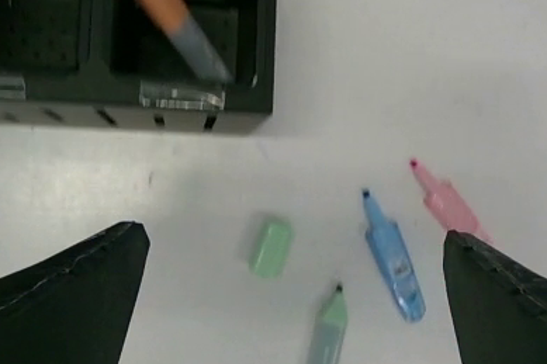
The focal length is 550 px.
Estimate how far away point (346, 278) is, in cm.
44.5
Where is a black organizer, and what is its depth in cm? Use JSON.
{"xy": [18, 24], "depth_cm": 37.4}
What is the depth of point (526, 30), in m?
0.49
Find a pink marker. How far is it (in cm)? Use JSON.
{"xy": [446, 205], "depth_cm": 45.7}
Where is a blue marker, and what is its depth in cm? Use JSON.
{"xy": [384, 235], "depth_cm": 44.1}
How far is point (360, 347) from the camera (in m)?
0.45
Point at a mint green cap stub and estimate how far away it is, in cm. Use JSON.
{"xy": [274, 242], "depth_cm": 42.2}
